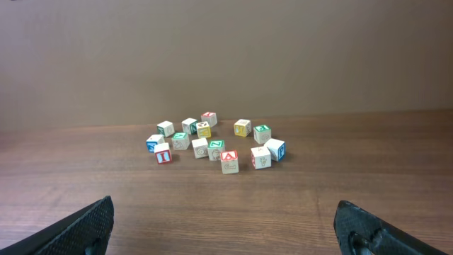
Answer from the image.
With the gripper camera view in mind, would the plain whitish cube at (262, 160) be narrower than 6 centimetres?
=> yes
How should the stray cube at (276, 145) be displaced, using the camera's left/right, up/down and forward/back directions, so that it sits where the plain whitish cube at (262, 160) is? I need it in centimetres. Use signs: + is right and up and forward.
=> [-3.0, -2.5, -2.0]
